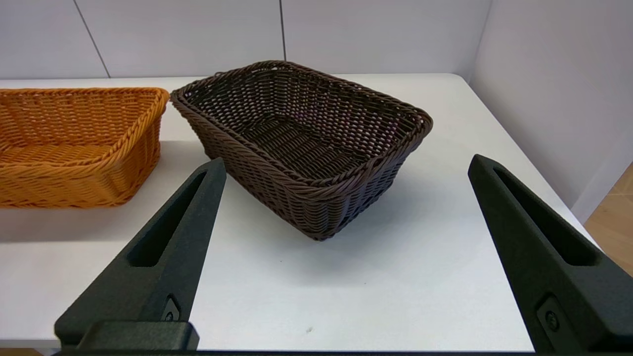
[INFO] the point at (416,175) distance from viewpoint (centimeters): 48.9
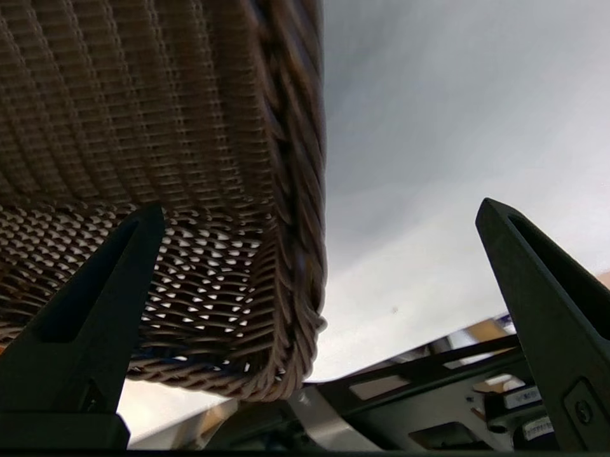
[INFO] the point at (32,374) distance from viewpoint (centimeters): 6.5
